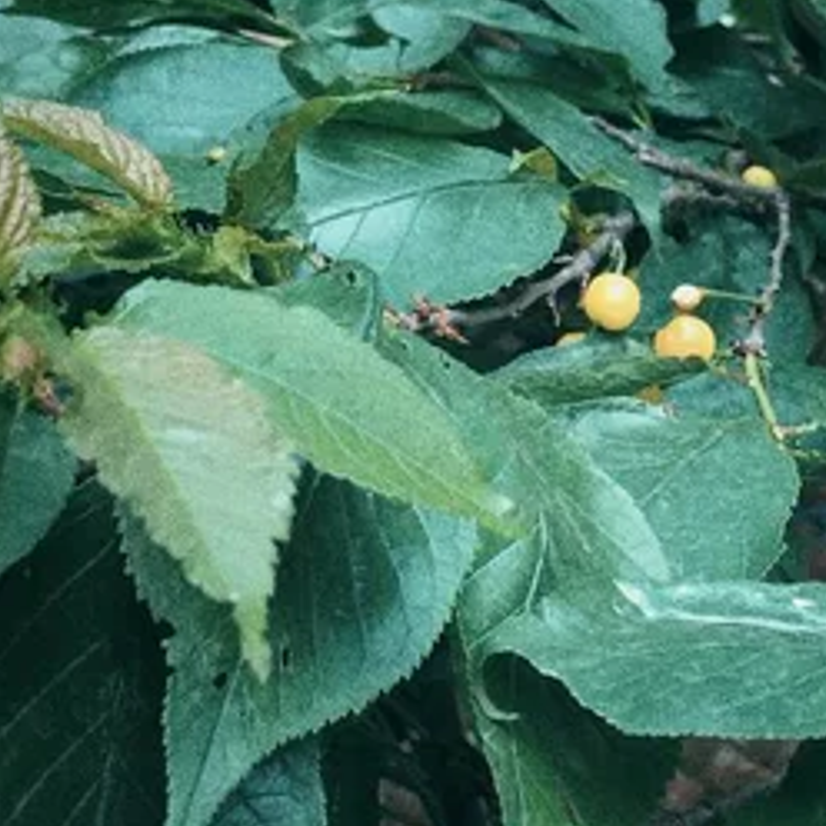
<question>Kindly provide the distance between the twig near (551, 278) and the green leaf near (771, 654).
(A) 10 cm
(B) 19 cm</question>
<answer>(B)</answer>
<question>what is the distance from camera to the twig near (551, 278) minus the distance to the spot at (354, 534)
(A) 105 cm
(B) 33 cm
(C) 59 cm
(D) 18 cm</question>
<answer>(D)</answer>
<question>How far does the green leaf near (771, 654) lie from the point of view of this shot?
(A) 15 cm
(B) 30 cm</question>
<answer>(B)</answer>
